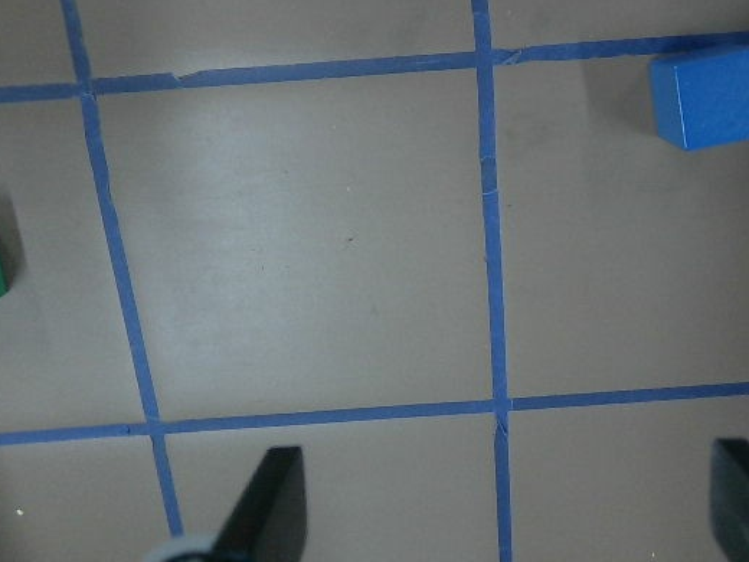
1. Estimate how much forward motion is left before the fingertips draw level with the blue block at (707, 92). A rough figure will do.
roughly 22 cm
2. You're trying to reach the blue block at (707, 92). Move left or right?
right
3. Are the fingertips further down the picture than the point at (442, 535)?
no
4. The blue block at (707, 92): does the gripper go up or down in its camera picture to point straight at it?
up
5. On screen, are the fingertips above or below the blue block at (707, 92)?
below
